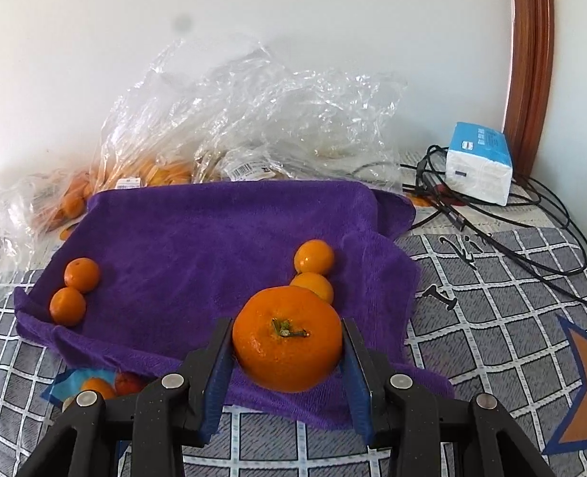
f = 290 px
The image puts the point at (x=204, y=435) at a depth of 5.9 cm.
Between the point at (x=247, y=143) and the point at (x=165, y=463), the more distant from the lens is the point at (x=247, y=143).
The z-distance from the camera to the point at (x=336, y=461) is 13.7 cm.
